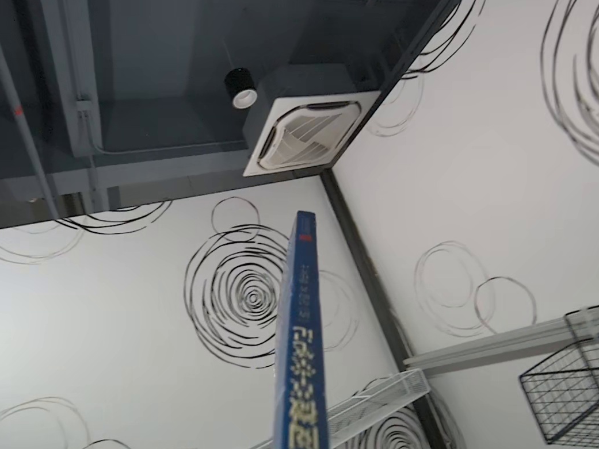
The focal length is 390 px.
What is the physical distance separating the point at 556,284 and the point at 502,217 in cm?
13.6

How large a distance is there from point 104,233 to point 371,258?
2.100 ft

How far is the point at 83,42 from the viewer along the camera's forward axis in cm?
227.1

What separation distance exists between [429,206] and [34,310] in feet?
2.638

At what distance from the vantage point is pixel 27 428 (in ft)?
2.051

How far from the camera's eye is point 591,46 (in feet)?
1.803

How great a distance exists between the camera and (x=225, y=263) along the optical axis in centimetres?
88.7

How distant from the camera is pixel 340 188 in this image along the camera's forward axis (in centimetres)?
107.4

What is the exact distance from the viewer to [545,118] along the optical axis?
0.610 metres

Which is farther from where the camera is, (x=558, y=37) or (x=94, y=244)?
(x=94, y=244)

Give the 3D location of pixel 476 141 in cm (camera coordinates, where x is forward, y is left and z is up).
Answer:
(71.2, -31.4, 13.4)

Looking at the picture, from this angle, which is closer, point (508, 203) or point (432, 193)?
point (508, 203)

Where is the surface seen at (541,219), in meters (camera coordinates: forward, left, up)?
(0.638, -0.393, 0.004)

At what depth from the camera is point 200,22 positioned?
110.23 inches

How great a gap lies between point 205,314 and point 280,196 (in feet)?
1.162

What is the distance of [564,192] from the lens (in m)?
0.602

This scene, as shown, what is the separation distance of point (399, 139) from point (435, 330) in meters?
0.412

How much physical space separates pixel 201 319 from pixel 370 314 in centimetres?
42.9

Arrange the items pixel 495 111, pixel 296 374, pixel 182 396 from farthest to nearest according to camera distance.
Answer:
pixel 182 396
pixel 495 111
pixel 296 374

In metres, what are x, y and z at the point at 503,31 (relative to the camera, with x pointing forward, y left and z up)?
(0.641, -0.318, 0.277)

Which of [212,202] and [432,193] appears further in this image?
[212,202]

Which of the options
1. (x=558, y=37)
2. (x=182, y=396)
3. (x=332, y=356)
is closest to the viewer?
(x=558, y=37)

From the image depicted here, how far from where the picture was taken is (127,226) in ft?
2.745
